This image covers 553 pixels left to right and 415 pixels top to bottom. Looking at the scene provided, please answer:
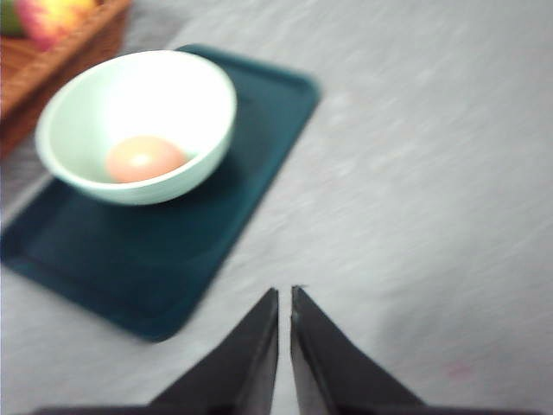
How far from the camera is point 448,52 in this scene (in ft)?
1.33

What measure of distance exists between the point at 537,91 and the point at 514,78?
25mm

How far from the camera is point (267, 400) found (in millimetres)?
93

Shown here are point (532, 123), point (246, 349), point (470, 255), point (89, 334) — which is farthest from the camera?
point (532, 123)

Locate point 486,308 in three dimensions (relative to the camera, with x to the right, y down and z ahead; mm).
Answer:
(136, 68, 263)

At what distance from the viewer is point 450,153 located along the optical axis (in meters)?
0.33

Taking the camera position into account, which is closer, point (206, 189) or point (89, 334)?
point (89, 334)

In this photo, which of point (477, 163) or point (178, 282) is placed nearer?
point (178, 282)

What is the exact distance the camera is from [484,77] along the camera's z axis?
0.38 m

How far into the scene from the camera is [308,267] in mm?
281

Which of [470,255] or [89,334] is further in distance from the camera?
[470,255]

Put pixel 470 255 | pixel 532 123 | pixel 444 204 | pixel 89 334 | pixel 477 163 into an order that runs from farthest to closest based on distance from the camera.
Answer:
1. pixel 532 123
2. pixel 477 163
3. pixel 444 204
4. pixel 470 255
5. pixel 89 334

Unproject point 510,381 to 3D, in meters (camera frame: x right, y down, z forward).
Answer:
(0.138, 0.107, 0.240)

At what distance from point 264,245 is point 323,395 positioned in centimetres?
22.2

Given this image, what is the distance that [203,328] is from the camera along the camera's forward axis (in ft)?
0.85

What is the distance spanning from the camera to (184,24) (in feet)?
1.45

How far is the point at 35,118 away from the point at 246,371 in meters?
0.36

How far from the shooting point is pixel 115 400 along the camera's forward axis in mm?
237

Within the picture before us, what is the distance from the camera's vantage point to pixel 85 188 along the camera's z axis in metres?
0.24

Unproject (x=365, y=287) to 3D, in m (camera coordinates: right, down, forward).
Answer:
(0.057, 0.056, 0.272)

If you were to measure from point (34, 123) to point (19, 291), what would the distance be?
0.15 m

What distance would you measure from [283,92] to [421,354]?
9.95 inches

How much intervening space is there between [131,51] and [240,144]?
7.22 inches
